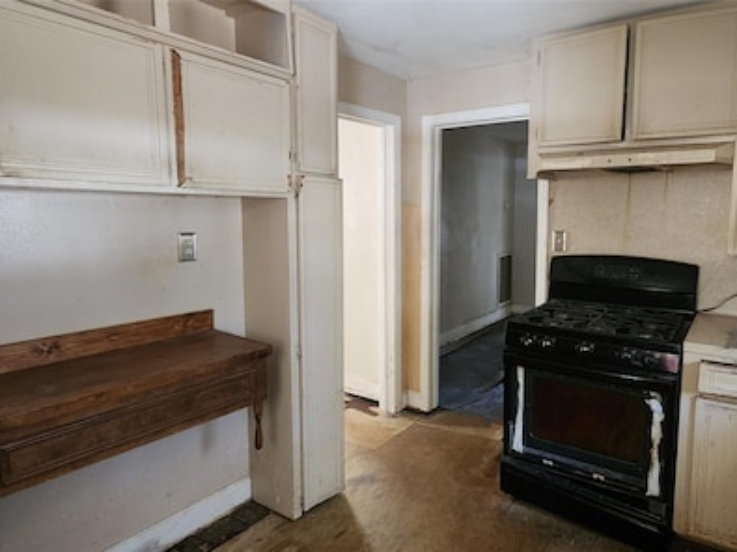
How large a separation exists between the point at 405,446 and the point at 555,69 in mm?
2186

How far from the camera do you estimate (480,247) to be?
5507 mm

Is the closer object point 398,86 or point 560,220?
point 560,220

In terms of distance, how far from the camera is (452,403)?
3.55 metres

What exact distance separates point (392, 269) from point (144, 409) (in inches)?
71.3

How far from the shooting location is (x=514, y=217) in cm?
621

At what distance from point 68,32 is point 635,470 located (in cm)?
241

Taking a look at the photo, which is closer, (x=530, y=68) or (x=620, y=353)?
(x=620, y=353)

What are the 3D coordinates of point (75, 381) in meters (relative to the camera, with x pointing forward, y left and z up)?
(1.72, 0.87, -0.32)

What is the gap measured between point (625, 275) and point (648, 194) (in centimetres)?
41

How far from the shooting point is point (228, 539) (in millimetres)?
2275

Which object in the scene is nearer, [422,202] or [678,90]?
[678,90]

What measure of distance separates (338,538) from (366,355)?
1.57 metres

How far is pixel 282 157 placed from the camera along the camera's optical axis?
2.12m

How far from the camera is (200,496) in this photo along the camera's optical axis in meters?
2.38

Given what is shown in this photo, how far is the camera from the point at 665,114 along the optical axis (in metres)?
2.00

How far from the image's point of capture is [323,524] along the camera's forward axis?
231cm

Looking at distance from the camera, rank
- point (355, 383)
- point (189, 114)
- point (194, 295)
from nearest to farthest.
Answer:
1. point (189, 114)
2. point (194, 295)
3. point (355, 383)

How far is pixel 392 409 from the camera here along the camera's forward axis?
11.2 feet

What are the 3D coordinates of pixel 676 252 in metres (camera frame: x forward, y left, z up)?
(2.29, -1.50, 0.11)

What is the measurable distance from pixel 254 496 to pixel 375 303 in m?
1.43

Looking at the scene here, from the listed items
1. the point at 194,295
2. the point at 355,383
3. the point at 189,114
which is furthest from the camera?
the point at 355,383

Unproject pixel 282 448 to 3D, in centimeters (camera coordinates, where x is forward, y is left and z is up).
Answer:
(236, 36, -77)
